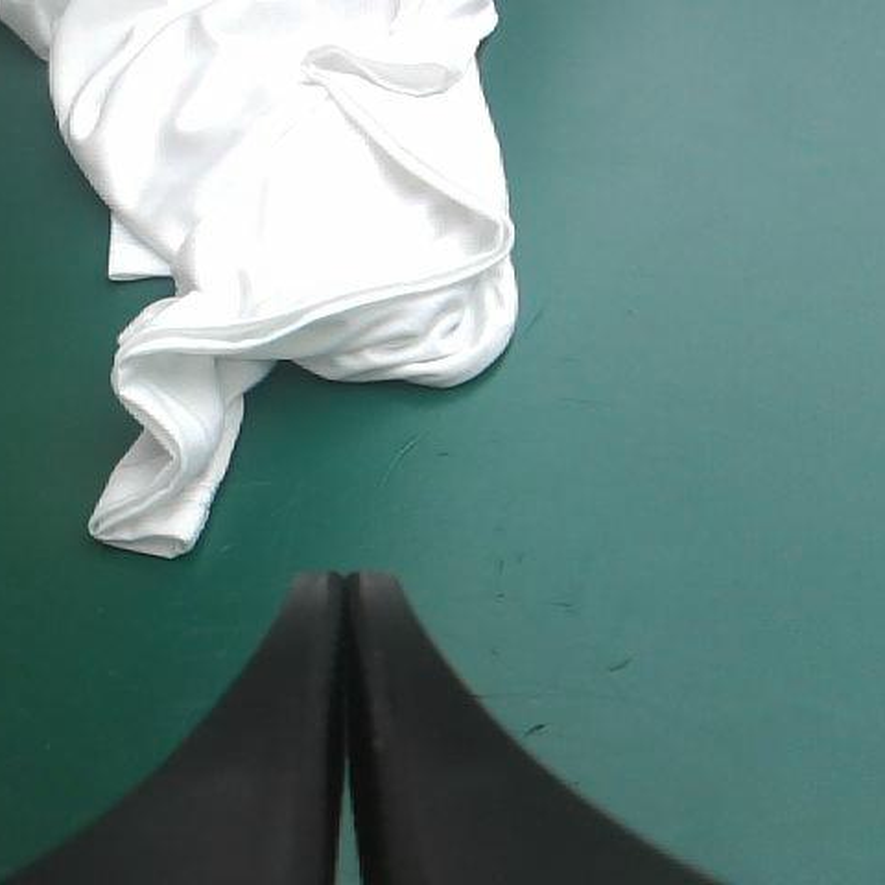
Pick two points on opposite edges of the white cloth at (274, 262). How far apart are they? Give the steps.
Actual span ~ 17.2 cm
Endpoints: (110, 276), (511, 244)
Span in pixels = sqrt((511 - 110)**2 + (276 - 244)**2) = 402 px
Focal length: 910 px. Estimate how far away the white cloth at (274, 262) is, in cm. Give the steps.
Distance = focal length * actual span / span in pixels = 910 * 17.2 / 402 = 38.9 cm
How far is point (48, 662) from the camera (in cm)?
27.9
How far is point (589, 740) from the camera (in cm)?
25.6
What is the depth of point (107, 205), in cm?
43.3
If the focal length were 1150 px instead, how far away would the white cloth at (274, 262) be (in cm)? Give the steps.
Distance = focal length * actual span / span in pixels = 1150 * 17.2 / 402 = 49.2 cm
